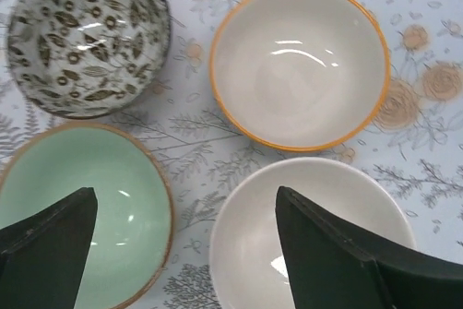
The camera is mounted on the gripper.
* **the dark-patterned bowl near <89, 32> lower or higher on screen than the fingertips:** higher
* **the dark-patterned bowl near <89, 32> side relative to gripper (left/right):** left
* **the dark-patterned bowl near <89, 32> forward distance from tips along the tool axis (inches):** 7.0
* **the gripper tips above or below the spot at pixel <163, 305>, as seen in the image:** above
